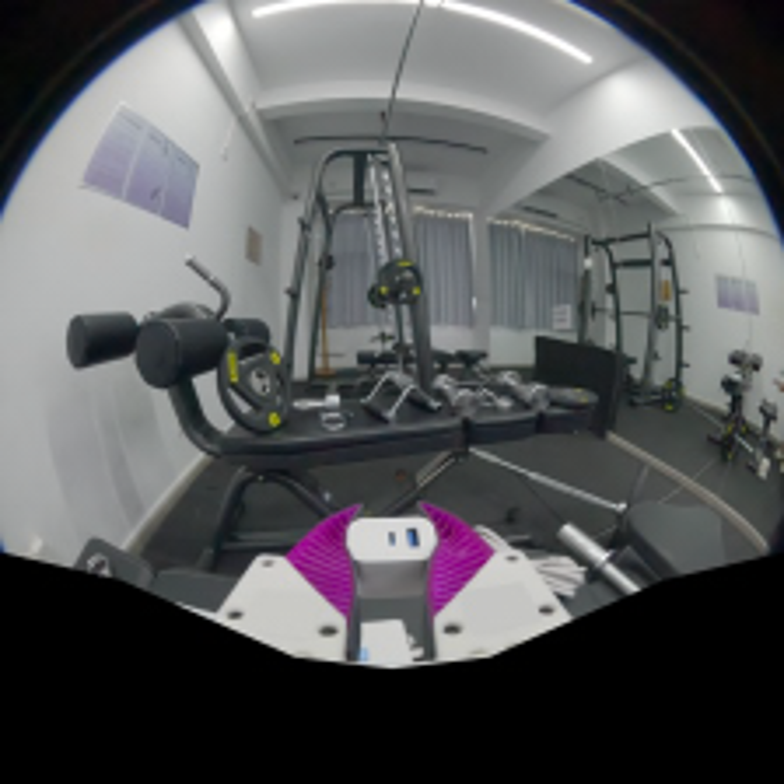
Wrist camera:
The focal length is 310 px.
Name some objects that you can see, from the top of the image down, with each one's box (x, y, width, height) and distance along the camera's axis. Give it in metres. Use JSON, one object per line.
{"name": "gray curtain", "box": [413, 214, 59, 115], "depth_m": 4.212}
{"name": "gray curtain", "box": [326, 214, 62, 115], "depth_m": 4.166}
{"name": "gray curtain", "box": [490, 224, 88, 105], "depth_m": 4.437}
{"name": "black weight plate", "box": [217, 340, 73, 94], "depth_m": 0.729}
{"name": "black weight bench", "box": [455, 350, 31, 28], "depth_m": 2.824}
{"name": "black weight bench", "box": [357, 350, 42, 21], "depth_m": 2.610}
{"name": "chrome dumbbell", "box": [434, 374, 46, 42], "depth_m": 0.822}
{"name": "black weight plate", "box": [550, 388, 48, 22], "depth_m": 0.872}
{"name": "chrome dumbbell", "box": [476, 388, 38, 25], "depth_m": 0.883}
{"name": "silver metal handle", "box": [556, 525, 84, 70], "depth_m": 0.427}

